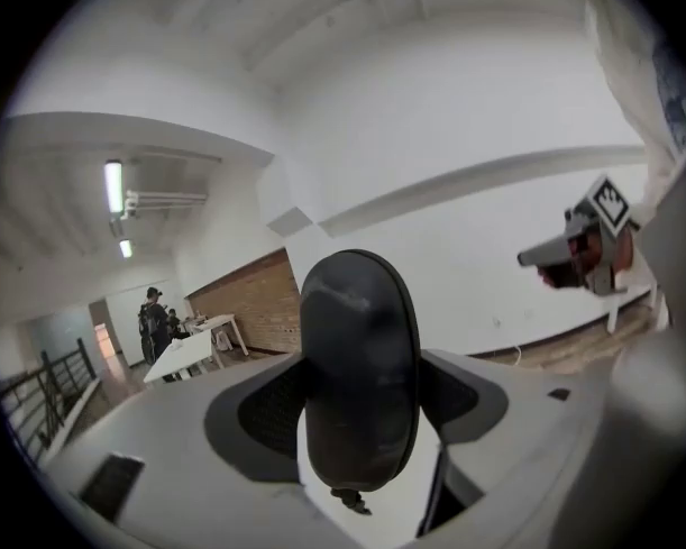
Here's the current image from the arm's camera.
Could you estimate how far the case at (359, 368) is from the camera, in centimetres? 8.8
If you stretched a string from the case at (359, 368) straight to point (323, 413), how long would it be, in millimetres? 48
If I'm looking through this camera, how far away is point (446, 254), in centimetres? 108.6
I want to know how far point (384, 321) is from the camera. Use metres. 0.088
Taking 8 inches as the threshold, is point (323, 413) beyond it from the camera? nope
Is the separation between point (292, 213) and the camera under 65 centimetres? nope
